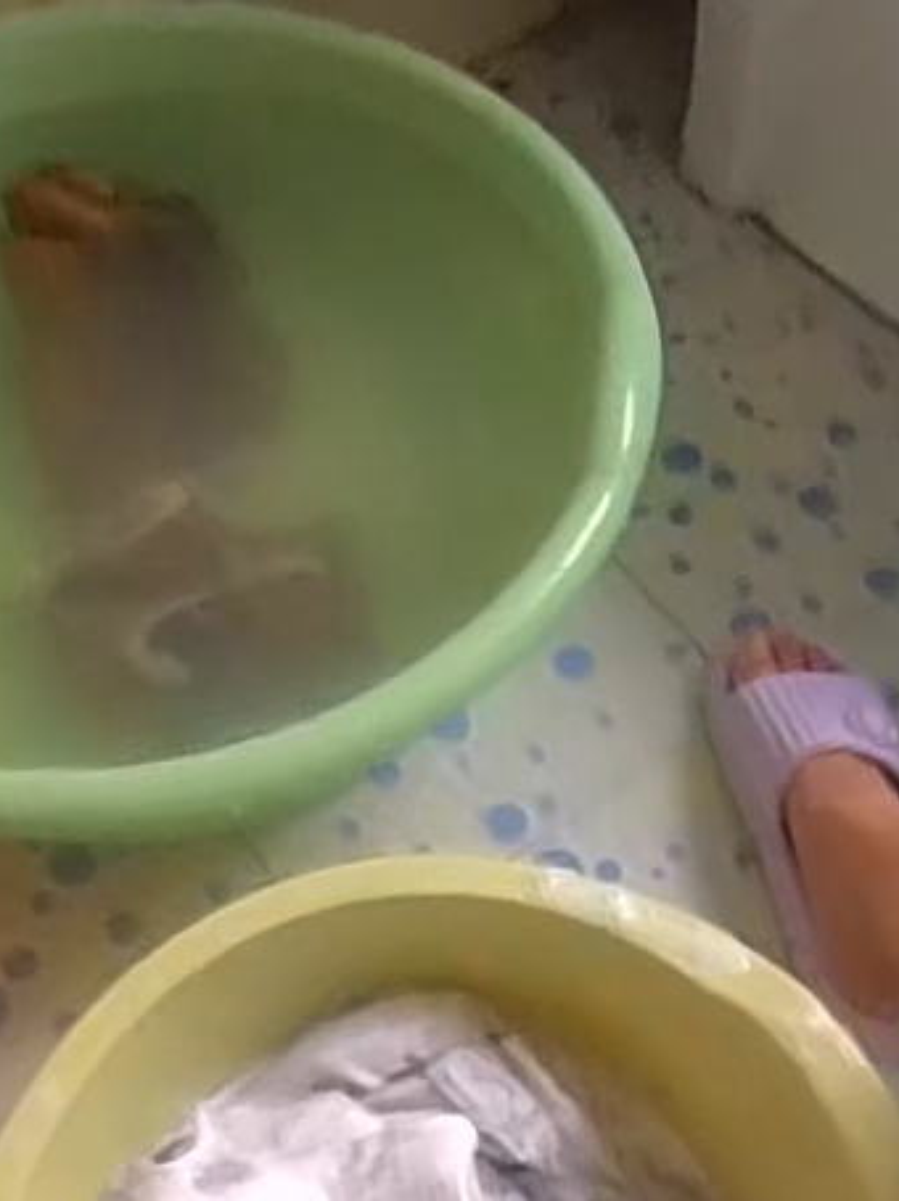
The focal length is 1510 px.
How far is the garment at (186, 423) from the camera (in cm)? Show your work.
Edges: (48, 165), (242, 737)
True size ≈ 35.6 cm
Size in pixels = √((242 - 48)² + (737 - 165)²) = 604 px
Distance from the camera = focal length · true size / size in pixels = 1510 · 35.6 / 604 = 89.0 cm
